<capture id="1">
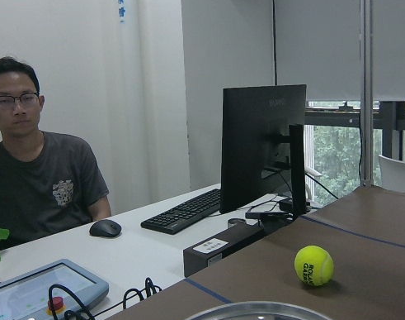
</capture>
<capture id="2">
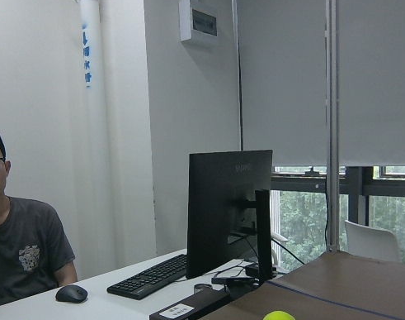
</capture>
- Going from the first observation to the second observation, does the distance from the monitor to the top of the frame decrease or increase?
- Increase.
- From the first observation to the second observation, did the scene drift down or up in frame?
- Down.
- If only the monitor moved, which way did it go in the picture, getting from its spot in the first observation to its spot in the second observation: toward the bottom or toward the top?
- Toward the bottom.
